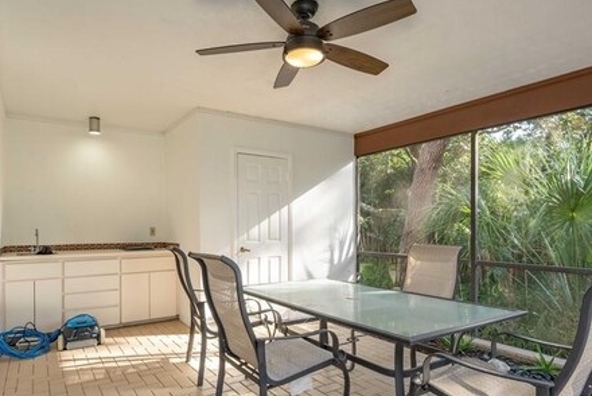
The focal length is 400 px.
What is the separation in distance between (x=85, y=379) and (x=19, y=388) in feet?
1.40

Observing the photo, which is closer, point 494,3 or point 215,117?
point 494,3

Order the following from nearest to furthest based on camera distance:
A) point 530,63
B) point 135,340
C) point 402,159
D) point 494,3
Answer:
1. point 494,3
2. point 530,63
3. point 135,340
4. point 402,159

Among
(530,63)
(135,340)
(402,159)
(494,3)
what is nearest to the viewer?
(494,3)

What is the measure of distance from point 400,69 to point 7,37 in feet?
9.07

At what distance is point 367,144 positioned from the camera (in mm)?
5291

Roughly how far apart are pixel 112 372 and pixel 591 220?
4.10 metres

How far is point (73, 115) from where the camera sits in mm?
4443

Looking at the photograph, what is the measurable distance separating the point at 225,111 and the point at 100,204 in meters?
2.03

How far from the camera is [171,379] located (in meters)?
2.97

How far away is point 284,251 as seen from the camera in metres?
4.77

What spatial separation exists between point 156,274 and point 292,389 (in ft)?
8.36

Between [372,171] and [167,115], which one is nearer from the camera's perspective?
[167,115]

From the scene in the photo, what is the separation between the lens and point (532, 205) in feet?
12.2

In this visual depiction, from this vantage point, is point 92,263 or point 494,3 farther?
point 92,263

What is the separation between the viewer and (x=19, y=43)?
272 centimetres

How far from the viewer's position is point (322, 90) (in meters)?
3.72

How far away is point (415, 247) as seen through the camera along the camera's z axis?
3253 mm

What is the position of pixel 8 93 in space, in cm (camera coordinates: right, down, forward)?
(-269, -97, 372)

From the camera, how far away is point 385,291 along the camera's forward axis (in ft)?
9.79

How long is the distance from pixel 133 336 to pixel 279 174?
241 centimetres

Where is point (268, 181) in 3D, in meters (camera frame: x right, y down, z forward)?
(-0.33, -0.19, 4.67)

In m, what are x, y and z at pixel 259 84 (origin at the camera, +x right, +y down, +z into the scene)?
(-0.33, -0.98, 3.52)
